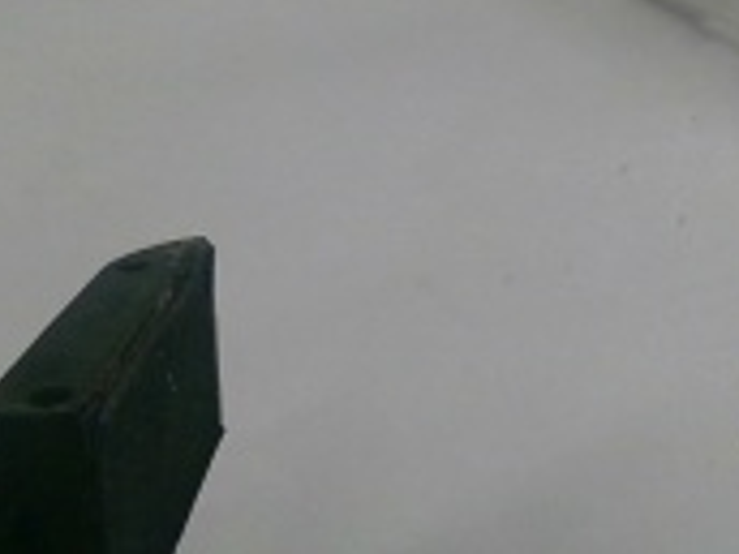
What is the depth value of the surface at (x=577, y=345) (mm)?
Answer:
203
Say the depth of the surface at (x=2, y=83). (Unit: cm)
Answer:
26.0
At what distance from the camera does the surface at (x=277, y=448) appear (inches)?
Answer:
7.2
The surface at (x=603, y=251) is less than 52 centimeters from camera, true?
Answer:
Yes.
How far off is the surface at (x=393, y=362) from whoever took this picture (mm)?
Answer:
198
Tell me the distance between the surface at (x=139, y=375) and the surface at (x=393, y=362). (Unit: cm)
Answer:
12.3
